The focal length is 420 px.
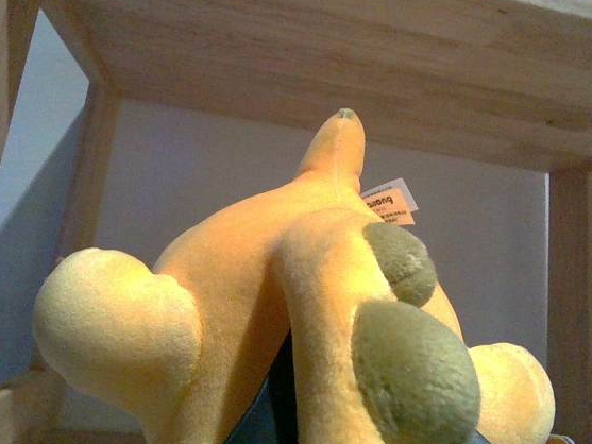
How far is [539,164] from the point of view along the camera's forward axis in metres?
0.577

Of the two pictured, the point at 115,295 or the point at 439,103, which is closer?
the point at 115,295

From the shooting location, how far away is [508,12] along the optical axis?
0.911 feet

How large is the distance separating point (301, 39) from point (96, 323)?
286 mm

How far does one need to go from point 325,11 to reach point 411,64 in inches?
3.87

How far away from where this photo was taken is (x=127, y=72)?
42.1 cm

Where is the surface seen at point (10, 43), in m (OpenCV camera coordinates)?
(-0.153, -0.096, 0.221)

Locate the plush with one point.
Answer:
(274,307)

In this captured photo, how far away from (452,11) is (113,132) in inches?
14.65

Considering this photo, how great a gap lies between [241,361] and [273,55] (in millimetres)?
308

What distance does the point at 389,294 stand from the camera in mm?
68

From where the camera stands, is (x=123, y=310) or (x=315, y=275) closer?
(x=315, y=275)

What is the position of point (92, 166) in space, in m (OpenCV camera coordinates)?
(-0.220, -0.061, 0.455)

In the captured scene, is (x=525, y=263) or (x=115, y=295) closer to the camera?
(x=115, y=295)

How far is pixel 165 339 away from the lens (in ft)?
0.360

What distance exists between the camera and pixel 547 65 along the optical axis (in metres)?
0.335

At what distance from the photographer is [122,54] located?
0.385 m

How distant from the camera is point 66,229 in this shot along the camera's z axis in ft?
1.429
